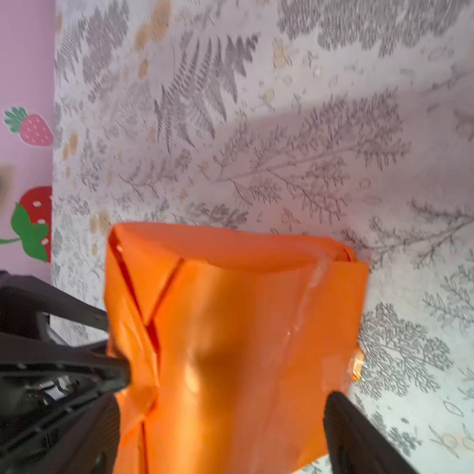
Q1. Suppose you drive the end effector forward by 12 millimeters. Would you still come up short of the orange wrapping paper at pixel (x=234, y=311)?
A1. yes

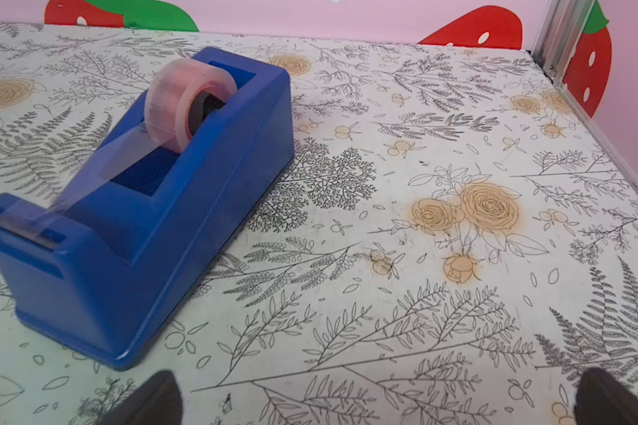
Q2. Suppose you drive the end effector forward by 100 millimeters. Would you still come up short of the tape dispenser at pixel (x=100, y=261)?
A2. no

